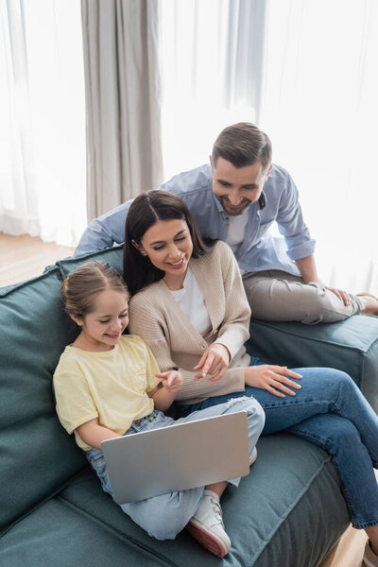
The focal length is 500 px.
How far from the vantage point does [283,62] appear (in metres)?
2.54

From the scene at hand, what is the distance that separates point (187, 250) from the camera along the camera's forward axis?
1477mm

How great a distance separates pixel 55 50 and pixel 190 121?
3.90ft

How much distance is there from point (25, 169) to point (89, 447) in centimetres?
302

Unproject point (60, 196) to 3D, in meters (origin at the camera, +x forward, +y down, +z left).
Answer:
(3.80, -0.66, 0.97)

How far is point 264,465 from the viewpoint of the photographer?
4.24 feet

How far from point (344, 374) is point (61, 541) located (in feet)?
2.82

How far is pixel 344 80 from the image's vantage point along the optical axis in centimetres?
246

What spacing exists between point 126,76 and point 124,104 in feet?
0.54

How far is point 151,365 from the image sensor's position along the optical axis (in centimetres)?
141

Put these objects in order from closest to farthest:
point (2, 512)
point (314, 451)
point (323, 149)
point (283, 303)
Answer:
point (2, 512) → point (314, 451) → point (283, 303) → point (323, 149)

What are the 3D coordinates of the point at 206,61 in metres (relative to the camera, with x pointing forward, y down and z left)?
(2.81, -1.24, -0.10)

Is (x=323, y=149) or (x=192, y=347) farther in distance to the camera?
(x=323, y=149)

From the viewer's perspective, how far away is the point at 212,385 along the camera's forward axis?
1.44 metres

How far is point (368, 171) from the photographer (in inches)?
101

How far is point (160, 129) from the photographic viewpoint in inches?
119

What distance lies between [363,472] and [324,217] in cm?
169

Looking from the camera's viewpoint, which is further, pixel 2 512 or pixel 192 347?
pixel 192 347

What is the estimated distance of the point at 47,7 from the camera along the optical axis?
335 centimetres

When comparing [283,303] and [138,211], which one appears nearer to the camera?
[138,211]

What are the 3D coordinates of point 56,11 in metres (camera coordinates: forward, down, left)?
(3.29, -1.78, 0.87)

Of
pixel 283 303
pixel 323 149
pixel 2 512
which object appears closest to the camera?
pixel 2 512

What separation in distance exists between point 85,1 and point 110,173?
987mm
